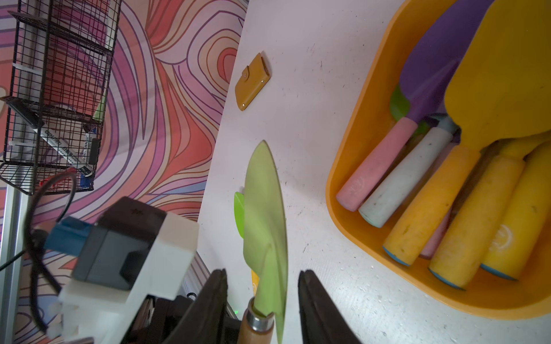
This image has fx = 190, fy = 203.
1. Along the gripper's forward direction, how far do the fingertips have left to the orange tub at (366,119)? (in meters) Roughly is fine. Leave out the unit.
0.16
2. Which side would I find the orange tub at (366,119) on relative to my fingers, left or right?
right
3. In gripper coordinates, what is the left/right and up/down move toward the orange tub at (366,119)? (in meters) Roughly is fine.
0.11 right / 0.04 up
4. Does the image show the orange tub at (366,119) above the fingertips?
yes
